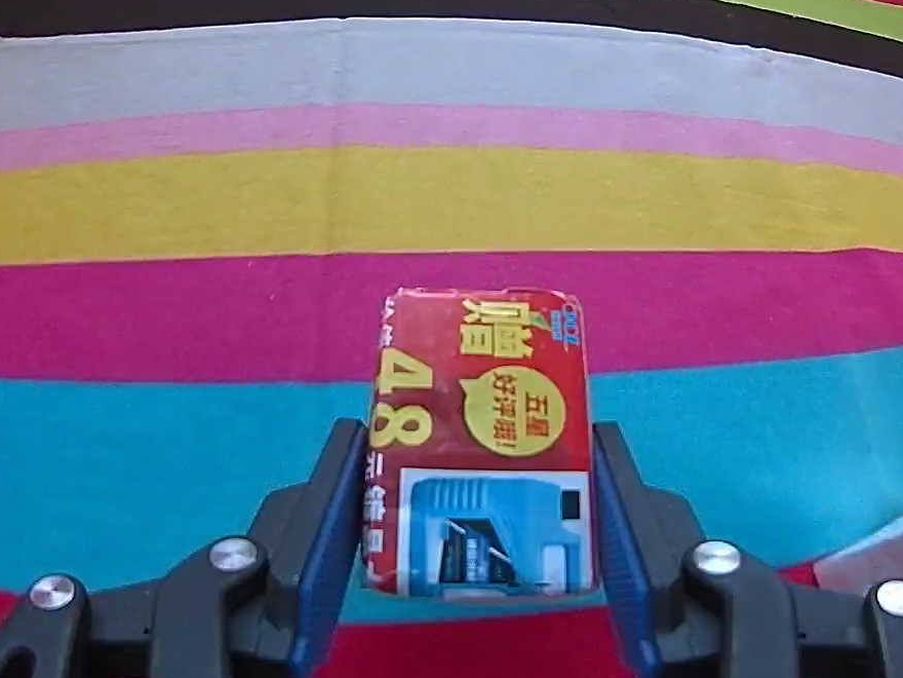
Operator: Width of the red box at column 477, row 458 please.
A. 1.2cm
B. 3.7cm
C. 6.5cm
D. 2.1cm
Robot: B
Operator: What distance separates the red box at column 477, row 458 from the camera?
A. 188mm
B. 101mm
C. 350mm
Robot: B
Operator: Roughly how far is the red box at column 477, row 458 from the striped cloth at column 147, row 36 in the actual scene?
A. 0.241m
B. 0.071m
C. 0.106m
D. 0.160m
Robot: A
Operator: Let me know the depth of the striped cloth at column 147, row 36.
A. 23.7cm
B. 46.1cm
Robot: A
